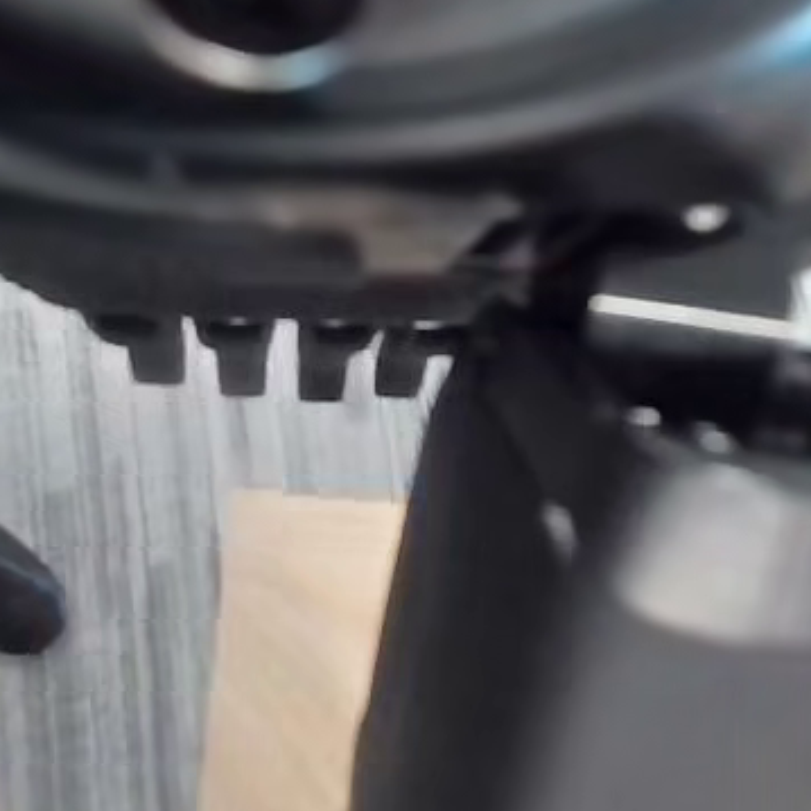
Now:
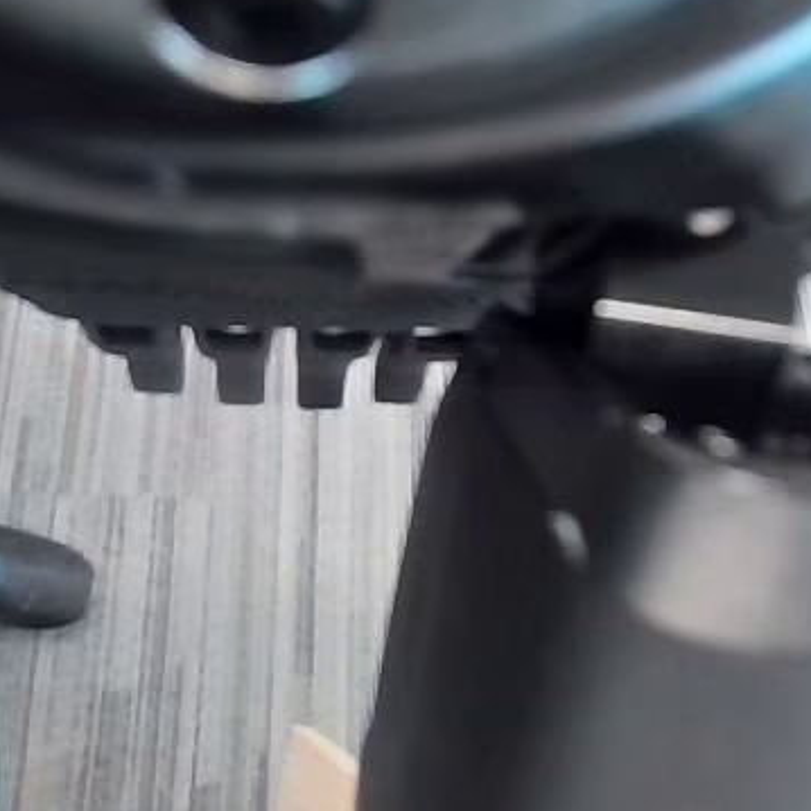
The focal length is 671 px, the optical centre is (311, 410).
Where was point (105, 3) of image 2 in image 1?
moved
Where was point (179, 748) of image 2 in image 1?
[128, 535]
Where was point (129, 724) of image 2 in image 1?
[73, 517]
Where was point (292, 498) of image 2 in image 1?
hidden
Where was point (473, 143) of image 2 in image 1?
moved
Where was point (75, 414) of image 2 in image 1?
out of view
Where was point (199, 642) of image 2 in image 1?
[131, 436]
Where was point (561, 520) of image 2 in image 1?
on the gripper
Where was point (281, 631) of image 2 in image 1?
[213, 419]
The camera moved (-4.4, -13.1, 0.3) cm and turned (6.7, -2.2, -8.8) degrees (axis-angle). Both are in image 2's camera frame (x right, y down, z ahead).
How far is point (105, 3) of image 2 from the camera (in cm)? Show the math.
Same point in image 1: it moved, so can't triangulate
Estimated depth: about 4.5 cm
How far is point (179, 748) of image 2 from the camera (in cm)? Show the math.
Same point in image 1: (128, 535)
Lens distortion: small
With the camera's turn undone = (128, 535) rotated by (-6.7, 2.2, 8.8) degrees = (128, 588)
Shift in y = 588 - 748 = -160 px
Pixels from centre = 588 - 410 = 178 px
Depth = (focal length * move down - pixels from centre * move ahead) / shift = (671 * (-13.1) - 178 * 0.3) / (-160) = (-8790.1 - 53.4) / (-160) = -8843.5 / (-160) = 55.3 cm
